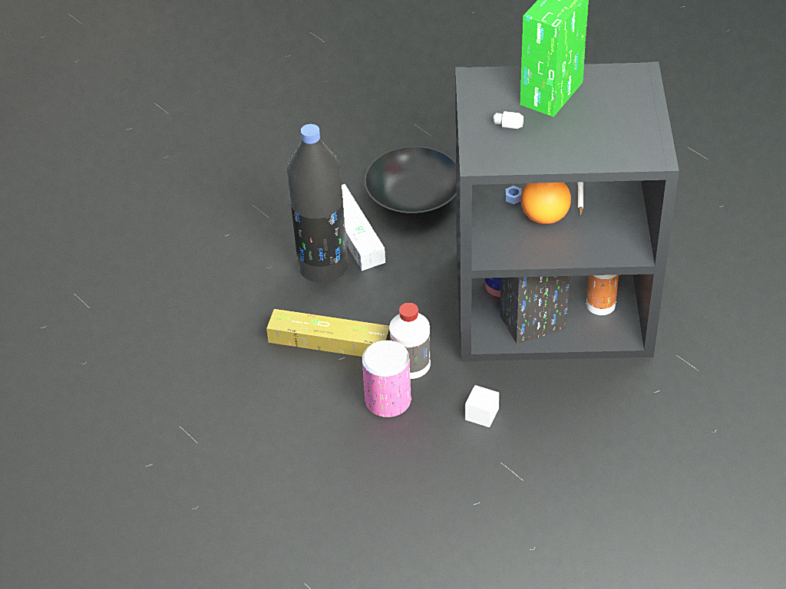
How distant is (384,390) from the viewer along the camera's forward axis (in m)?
2.417

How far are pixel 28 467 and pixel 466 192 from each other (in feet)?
2.682

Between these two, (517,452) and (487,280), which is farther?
(487,280)

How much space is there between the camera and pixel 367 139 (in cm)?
293.2

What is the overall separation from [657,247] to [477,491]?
18.29 inches

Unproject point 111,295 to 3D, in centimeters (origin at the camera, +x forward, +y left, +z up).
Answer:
(267.6, 48.8, -0.2)

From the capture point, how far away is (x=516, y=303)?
2.481m

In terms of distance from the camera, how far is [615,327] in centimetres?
256.3

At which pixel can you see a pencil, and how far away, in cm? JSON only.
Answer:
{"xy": [580, 197], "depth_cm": 248.0}

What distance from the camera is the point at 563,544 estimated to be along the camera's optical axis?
2.294m

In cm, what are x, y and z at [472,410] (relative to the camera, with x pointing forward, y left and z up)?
(243.8, -12.6, -18.4)

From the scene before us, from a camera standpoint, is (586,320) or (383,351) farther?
(586,320)

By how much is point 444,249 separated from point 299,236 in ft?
0.891

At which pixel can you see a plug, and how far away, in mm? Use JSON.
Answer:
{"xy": [509, 120], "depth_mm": 2295}

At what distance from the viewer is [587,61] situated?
306.9cm

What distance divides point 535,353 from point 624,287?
0.705 ft

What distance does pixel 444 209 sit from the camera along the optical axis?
9.166ft

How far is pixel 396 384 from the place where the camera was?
2.412 metres
